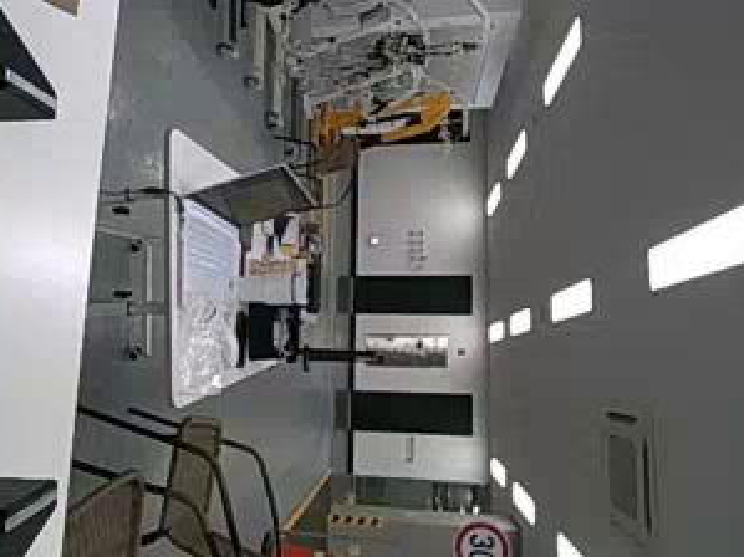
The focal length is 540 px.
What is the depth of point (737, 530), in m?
2.522
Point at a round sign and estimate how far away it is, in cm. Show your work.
Location: (481, 543)
Endpoints: (456, 550), (508, 550)
Apparent span = 508 − 456 = 52 px
Physical span ≈ 42.4 cm
Distance from the camera = focal length × physical span / apparent span = 540 × 42.4 / 52 = 440.3 cm
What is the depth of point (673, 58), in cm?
318.2
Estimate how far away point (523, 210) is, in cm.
734.2
